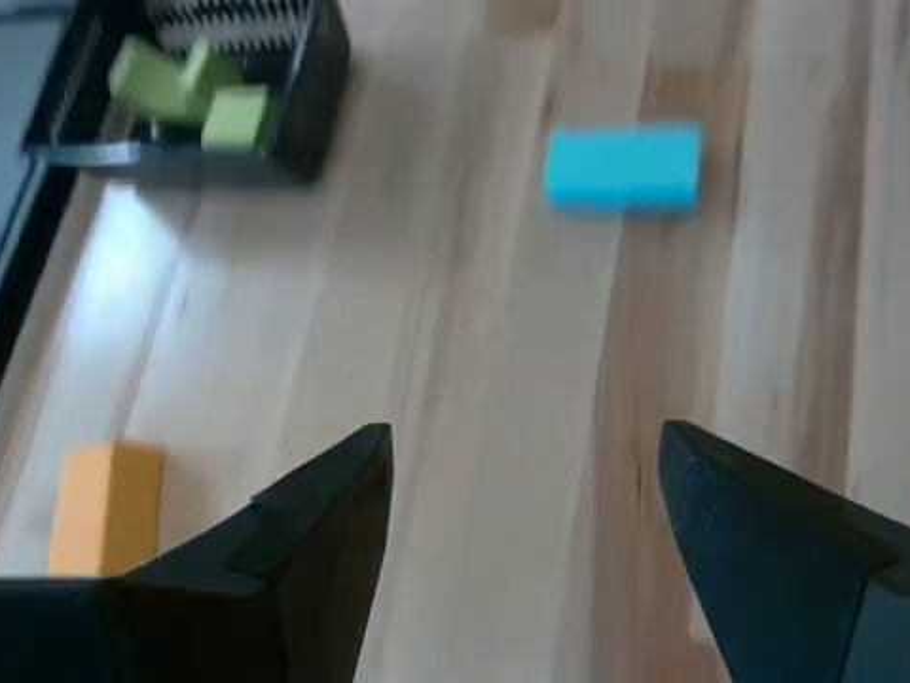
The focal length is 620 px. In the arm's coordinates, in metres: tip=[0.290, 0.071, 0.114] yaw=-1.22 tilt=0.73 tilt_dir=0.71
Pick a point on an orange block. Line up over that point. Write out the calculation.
Orange block: pixel (105, 524)
Where the gripper would land: (613, 505)
Offset right in the picture ≈ -0.207 m
Offset up in the picture ≈ -0.004 m
Picture right, in the arm's axes = (cos(yaw), sin(yaw)) = (cos(-1.22), sin(-1.22)) = (0.344, -0.939)
Picture up, in the arm's axes = (-sin(yaw), cos(yaw)) = (0.939, 0.344)
Move = offset right × picture right + offset up × picture up = -0.207 × (0.344, -0.939) + (-0.004) × (0.939, 0.344) = (-0.075, 0.193) m
New position = tip + move = (0.290, 0.071) + (-0.075, 0.193) = (0.215, 0.264) m
Distance to move = √((-0.075)² + 0.193²) = 0.207 m
Already lined up (within 0.02 m)? 0.207 ≥ 0.02, so no
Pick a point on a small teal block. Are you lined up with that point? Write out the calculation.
Small teal block: pixel (622, 169)
Where the gripper would land: (613, 505)
Offset right in the picture ≈ 0.015 m
Offset up in the picture ≈ 0.129 m
Picture right, in the arm's axes = (cos(yaw), sin(yaw)) = (cos(-1.22), sin(-1.22)) = (0.344, -0.939)
Picture up, in the arm's axes = (-sin(yaw), cos(yaw)) = (0.939, 0.344)
Move = offset right × picture right + offset up × picture up = 0.015 × (0.344, -0.939) + 0.129 × (0.939, 0.344) = (0.126, 0.030) m
New position = tip + move = (0.290, 0.071) + (0.126, 0.030) = (0.416, 0.101) m
Distance to move = √(0.126² + 0.030²) = 0.130 m
Lined up (within 0.02 m)? 0.130 ≥ 0.02, so no
